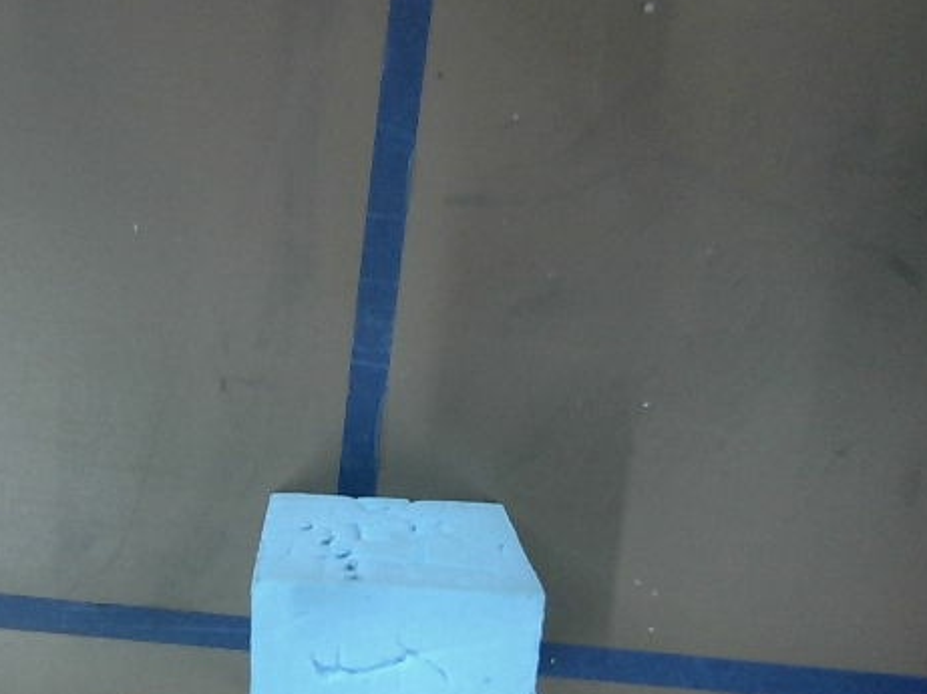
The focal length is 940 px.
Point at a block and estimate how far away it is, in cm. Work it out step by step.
Pixel: (397, 608)
Edge pixels: (252, 671), (533, 685)
Size in the image = sqrt((533 - 252)^2 + (685 - 671)^2) = 281 px
Actual size ≈ 5.7 cm
Distance = focal length * actual size / size in the image = 940 * 5.7 / 281 = 19.1 cm
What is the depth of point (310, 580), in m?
0.188
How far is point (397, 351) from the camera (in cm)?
23.4
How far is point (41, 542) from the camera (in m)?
0.244
